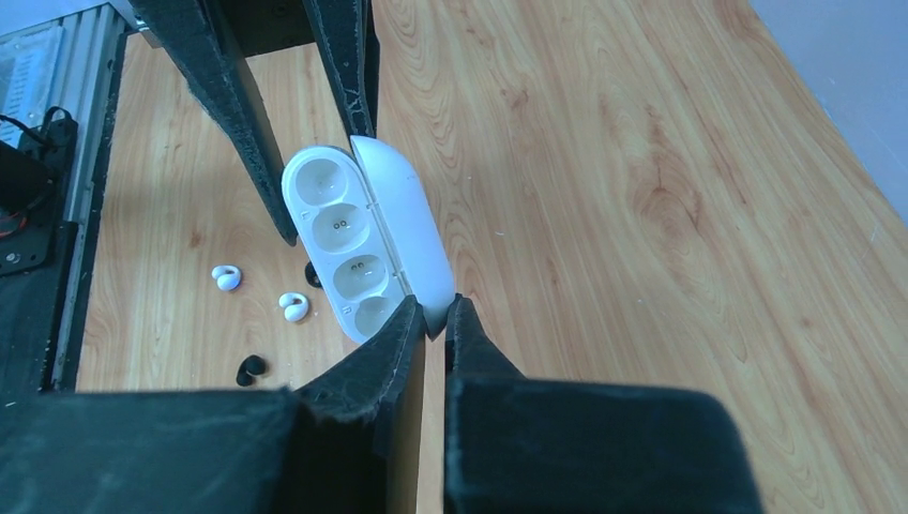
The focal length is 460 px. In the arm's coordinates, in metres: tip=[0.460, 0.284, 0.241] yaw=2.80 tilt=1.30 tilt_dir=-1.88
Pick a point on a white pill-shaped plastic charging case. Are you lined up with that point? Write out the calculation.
White pill-shaped plastic charging case: at (358, 206)
Spot straight below the gripper: (431, 309)
Error right in the image ≈ -0.018 m
Error up in the image ≈ 0.024 m
Image right, in the arm's axes = (cos(yaw), sin(yaw)) = (cos(2.80), sin(2.80)) = (-0.942, 0.335)
Image up, in the arm's axes = (-sin(yaw), cos(yaw)) = (-0.335, -0.942)
Move = error right × image right + error up × image up = -0.018 × (-0.942, 0.335) + 0.024 × (-0.335, -0.942) = (0.009, -0.029) m
Target = tip + move = (0.460, 0.284) + (0.009, -0.029) = (0.469, 0.255) m
Length of the move = √(0.009² + (-0.029)²) = 0.030 m
Lined up (within 0.02 m)? 0.030 ≥ 0.02, so no
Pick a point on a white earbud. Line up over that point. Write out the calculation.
White earbud: at (225, 273)
Spot straight below the gripper: (431, 309)
Error right in the image ≈ -0.235 m
Error up in the image ≈ 0.116 m
Image right, in the arm's axes = (cos(yaw), sin(yaw)) = (cos(2.80), sin(2.80)) = (-0.942, 0.335)
Image up, in the arm's axes = (-sin(yaw), cos(yaw)) = (-0.335, -0.942)
Move = error right × image right + error up × image up = -0.235 × (-0.942, 0.335) + 0.116 × (-0.335, -0.942) = (0.183, -0.188) m
Target = tip + move = (0.460, 0.284) + (0.183, -0.188) = (0.643, 0.096) m
Length of the move = √(0.183² + (-0.188)²) = 0.262 m
Lined up before moving (within 0.02 m)? 0.262 ≥ 0.02, so no
